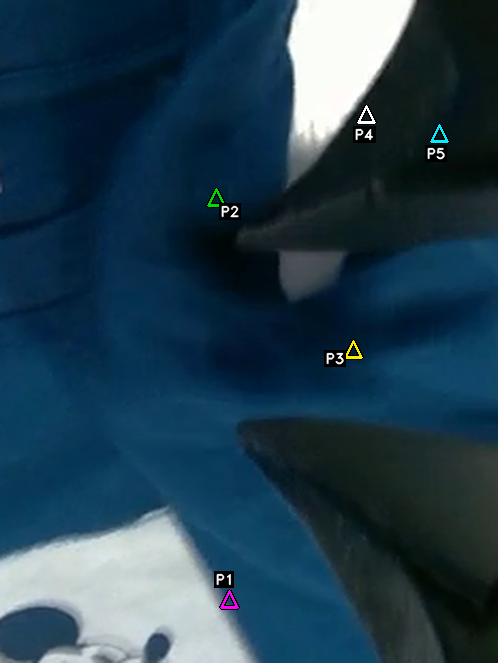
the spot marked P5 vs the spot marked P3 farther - The spot marked P3.
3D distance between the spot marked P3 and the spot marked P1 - 11.2 cm.
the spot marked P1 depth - 28.3 cm.
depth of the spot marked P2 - 20.1 cm.
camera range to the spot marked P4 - 9.1 cm.
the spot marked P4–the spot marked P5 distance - 2.7 cm.
